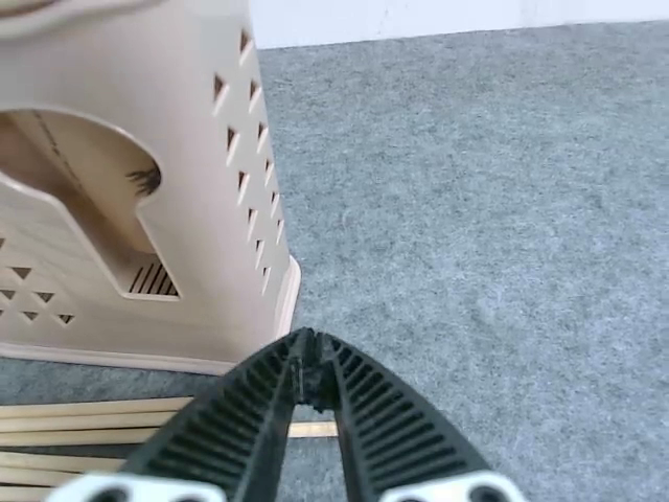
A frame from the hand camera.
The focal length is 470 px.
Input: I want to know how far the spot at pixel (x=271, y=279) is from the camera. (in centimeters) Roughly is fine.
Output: The spot at pixel (x=271, y=279) sits about 20 centimeters away.
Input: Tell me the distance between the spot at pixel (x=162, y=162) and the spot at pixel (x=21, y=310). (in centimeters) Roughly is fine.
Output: 12 centimeters
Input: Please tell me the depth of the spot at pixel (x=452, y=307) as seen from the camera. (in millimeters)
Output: The depth is 228 millimeters.
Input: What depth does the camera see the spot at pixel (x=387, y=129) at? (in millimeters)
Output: I'd estimate 329 millimeters.
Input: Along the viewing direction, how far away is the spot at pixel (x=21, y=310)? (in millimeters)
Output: That's 188 millimeters.
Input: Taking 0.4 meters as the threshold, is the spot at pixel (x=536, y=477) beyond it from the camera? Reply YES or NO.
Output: NO
